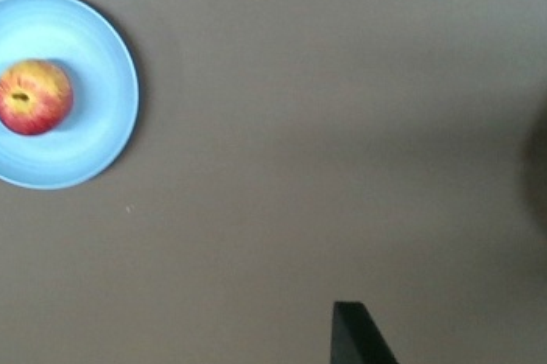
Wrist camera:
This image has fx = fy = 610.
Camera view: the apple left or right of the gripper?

Left

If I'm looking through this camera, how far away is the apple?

22.1 inches

